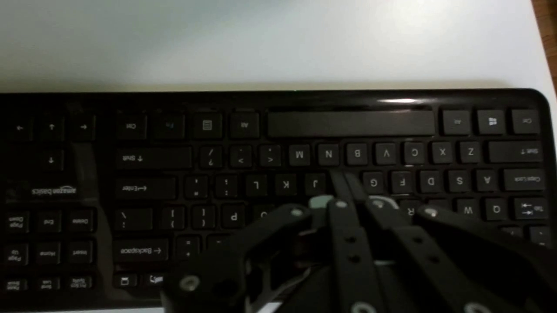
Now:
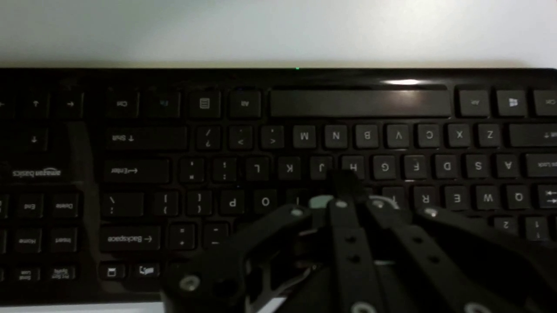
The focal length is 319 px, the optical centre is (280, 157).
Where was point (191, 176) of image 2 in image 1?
[196, 193]
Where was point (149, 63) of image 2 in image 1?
[155, 85]
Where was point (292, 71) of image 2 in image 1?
[288, 93]
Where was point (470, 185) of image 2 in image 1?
[452, 199]
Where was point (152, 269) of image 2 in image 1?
[161, 278]
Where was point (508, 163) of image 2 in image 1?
[487, 178]
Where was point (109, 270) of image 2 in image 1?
[122, 279]
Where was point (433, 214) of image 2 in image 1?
on the gripper
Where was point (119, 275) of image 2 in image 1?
[131, 284]
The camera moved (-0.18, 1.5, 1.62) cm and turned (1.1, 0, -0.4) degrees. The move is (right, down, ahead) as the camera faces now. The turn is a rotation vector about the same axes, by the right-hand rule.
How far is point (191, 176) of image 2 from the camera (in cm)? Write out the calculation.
Match in image 1: (196, 193)
Lens distortion: small
With the camera's turn undone = (196, 193) rotated by (-1.1, 0, 0.4) degrees = (196, 199)
Parallax in y = 199 - 176 = 23 px
Pixels from centre = 199 - 157 = 42 px
Depth = (focal length · move down - pixels from centre · move ahead) / parallax = (319 · 1.5 - 42 · 1.62) / 23 = (478.5 - 68.04) / 23 = 410.46 / 23 = 17.8 cm
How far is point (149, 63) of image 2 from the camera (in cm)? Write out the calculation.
Match in image 1: (155, 85)
Lens distortion: small
With the camera's turn undone = (155, 85) rotated by (-1.1, 0, 0.4) degrees = (156, 91)
Parallax in y = 91 - 63 = 28 px
Pixels from centre = 91 - 157 = -66 px
Depth = (focal length · move down - pixels from centre · move ahead) / parallax = (319 · 1.5 - (-66) · 1.62) / 28 = (478.5 - (-106.92)) / 28 = 585.42 / 28 = 20.9 cm
